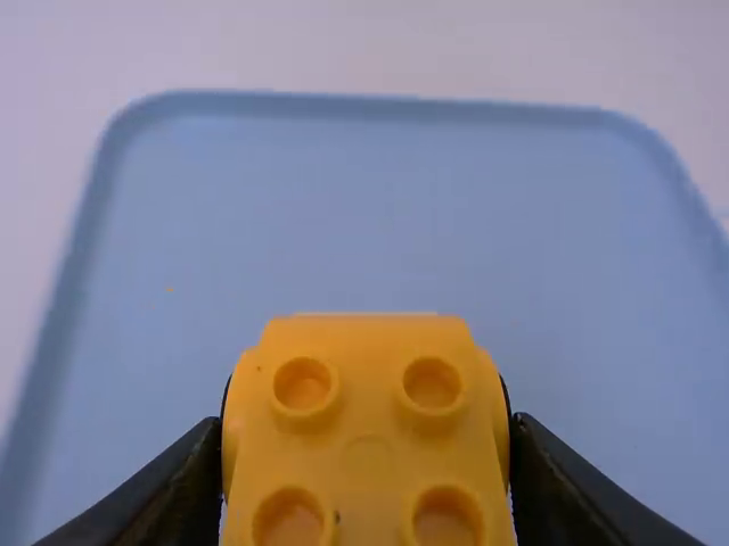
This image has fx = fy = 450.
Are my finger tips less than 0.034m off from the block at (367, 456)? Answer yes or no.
yes
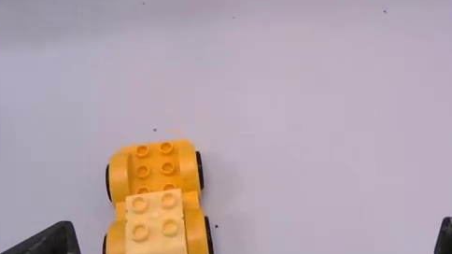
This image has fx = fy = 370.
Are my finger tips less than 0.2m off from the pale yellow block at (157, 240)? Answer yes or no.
yes
